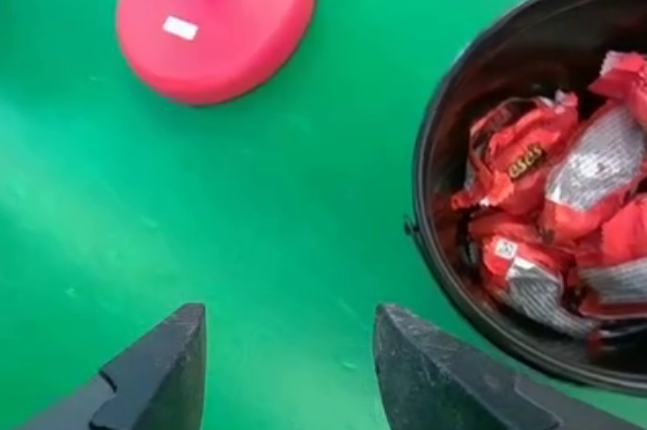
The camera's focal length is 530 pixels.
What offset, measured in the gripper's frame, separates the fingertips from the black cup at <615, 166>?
Right by 5.8 inches; up by 0.3 inches; forward by 5.1 inches

